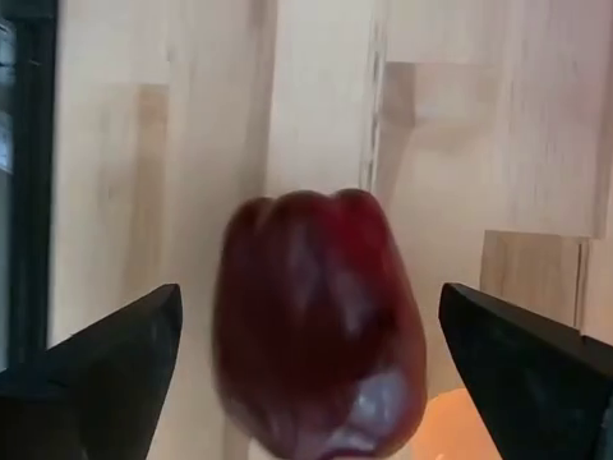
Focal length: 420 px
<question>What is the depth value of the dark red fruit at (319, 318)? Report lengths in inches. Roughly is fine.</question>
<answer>4</answer>
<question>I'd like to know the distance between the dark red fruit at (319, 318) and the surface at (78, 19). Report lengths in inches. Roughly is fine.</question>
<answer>6</answer>
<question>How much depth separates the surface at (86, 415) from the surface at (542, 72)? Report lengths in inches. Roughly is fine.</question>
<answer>4</answer>
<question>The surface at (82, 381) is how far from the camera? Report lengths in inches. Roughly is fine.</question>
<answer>2</answer>
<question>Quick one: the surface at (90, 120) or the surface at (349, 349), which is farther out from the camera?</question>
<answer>surface at (90, 120)</answer>
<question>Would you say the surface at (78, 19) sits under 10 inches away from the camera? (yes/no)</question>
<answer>yes</answer>
